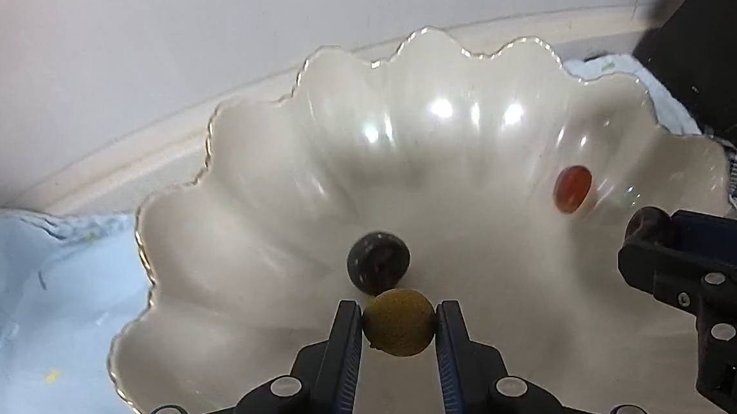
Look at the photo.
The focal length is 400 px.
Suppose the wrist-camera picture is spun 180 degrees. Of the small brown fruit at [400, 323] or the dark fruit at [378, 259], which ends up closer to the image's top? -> the small brown fruit
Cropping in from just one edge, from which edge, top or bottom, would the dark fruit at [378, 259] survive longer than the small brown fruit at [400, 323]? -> bottom
